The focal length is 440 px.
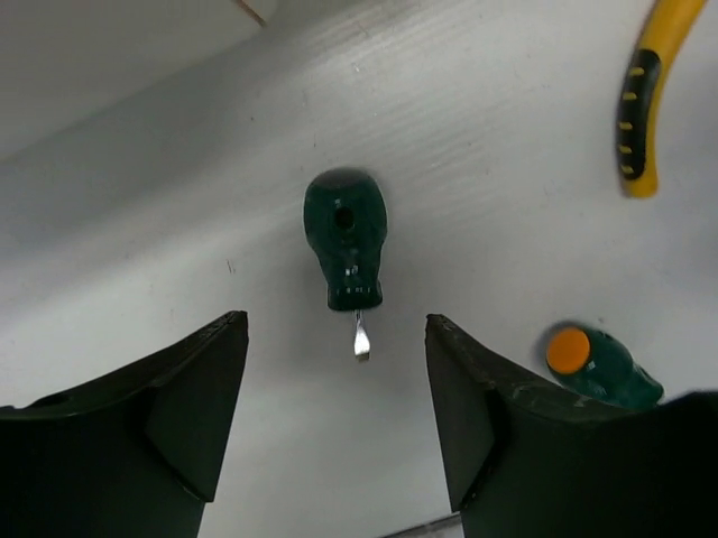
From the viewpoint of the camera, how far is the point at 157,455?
3.27 inches

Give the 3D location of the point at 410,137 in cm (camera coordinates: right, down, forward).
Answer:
(2.5, -5.8, 18.7)

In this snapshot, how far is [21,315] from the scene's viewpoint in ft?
0.711

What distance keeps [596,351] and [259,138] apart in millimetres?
177

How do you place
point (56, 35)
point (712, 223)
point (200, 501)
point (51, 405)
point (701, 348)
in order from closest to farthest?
point (51, 405), point (200, 501), point (56, 35), point (712, 223), point (701, 348)

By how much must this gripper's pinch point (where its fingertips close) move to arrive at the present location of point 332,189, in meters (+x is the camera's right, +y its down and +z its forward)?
(-0.001, -0.048, 0.018)

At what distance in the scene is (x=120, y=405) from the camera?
72 mm

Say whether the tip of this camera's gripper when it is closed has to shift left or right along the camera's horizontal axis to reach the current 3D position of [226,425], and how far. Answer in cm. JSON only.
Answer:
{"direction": "left", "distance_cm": 3.1}

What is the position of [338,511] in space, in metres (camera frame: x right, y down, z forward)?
(-0.008, 0.148, 0.272)

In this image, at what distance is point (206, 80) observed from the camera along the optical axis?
177 mm

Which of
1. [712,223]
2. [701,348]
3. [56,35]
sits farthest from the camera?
[701,348]

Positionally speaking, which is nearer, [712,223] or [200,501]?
[200,501]

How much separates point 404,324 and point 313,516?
0.145 metres

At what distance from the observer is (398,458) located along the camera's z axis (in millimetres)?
255

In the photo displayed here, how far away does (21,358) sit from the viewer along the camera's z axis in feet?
0.742

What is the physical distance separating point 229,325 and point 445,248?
11.4 cm

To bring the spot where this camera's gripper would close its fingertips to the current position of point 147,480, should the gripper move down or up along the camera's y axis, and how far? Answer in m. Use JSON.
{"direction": "down", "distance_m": 0.021}

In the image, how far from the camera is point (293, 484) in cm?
26.2

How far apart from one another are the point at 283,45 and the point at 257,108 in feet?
0.086

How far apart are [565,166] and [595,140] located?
0.015 m

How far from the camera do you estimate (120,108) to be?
181 millimetres

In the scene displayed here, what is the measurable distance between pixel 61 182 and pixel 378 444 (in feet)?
0.681

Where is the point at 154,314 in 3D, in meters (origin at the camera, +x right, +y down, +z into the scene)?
(-0.097, 0.020, 0.217)

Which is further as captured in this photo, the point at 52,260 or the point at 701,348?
the point at 701,348

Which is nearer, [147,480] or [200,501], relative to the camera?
[147,480]

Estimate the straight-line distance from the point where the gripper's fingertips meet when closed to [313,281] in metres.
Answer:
0.065

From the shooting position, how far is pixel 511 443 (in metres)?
0.070
